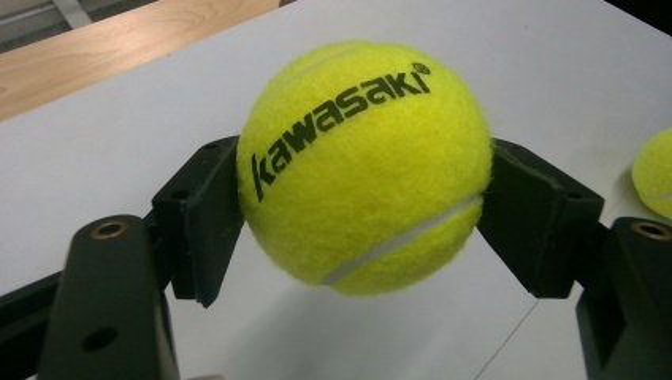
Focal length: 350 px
Does a 3 cm opening suffice to grasp the yellow tennis ball across its width?
A. Yes
B. No
B.
depth from camera for the yellow tennis ball
A. 9.2 cm
B. 6.0 cm
B.
